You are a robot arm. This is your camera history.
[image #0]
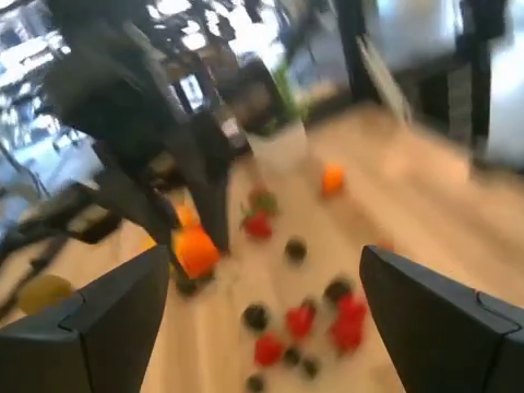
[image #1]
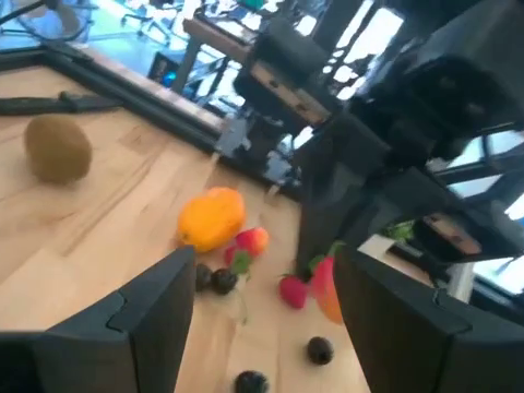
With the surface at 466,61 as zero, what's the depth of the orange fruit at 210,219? 20.7 cm
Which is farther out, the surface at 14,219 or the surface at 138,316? The surface at 14,219
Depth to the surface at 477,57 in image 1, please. 14.6 cm
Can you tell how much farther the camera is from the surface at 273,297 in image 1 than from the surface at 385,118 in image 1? 18.3 cm
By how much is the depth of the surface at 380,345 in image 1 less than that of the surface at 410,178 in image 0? 35.9 cm
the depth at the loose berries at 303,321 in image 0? 30.3 cm
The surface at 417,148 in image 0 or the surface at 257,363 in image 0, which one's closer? The surface at 257,363 in image 0
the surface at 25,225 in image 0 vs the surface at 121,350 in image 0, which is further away The surface at 25,225 in image 0
